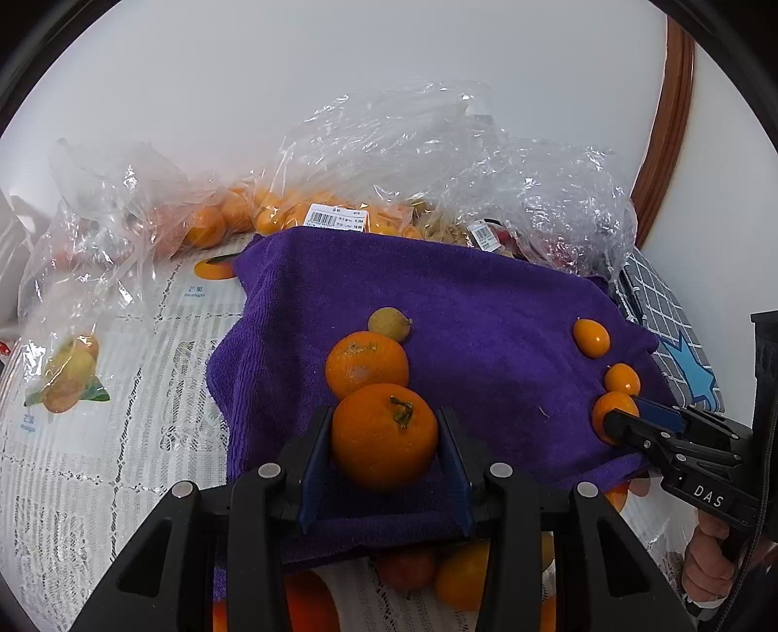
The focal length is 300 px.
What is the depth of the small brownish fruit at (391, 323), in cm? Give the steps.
Physical span ≈ 2.5 cm
Endpoints: (370, 315), (410, 331)
Span in pixels = √((410 - 370)² + (331 - 315)²) = 43 px
Depth = focal length · physical span / span in pixels = 300 · 2.5 / 43 = 17.4 cm
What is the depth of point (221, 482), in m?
0.11
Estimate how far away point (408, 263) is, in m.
0.24
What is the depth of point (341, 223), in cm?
25.9
